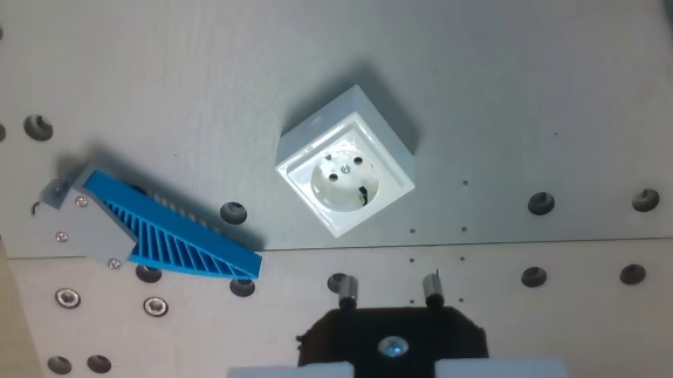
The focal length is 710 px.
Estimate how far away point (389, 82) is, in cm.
44.0
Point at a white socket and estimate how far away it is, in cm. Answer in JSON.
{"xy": [342, 158], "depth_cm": 42.6}
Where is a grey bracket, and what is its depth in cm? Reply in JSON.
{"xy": [71, 215], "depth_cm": 43.7}
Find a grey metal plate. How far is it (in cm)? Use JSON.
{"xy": [180, 29], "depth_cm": 42.3}
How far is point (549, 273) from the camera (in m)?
0.511
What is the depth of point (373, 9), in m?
0.418
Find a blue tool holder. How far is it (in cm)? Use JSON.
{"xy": [172, 242], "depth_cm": 46.4}
